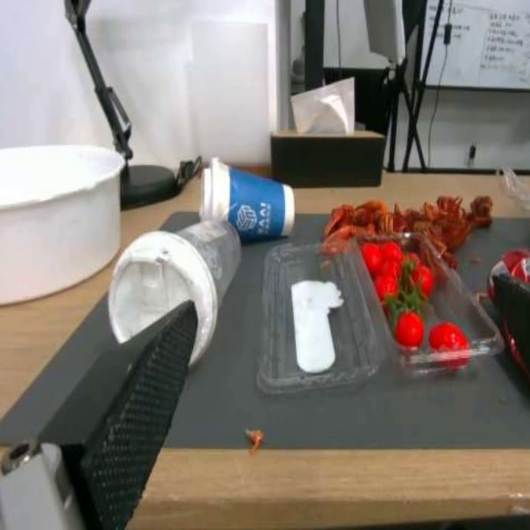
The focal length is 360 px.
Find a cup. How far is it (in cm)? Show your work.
Location: (255, 205)
Edge pixels: (201, 188), (293, 223)
Size in pixels = sqrt((293 - 201)^2 + (223 - 188)^2) = 98 px
True size ≈ 12.9 cm
Depth = focal length * true size / size in pixels = 360 * 12.9 / 98 = 47.4 cm
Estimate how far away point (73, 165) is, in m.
0.520
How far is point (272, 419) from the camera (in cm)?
27.4
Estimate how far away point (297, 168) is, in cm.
71.1
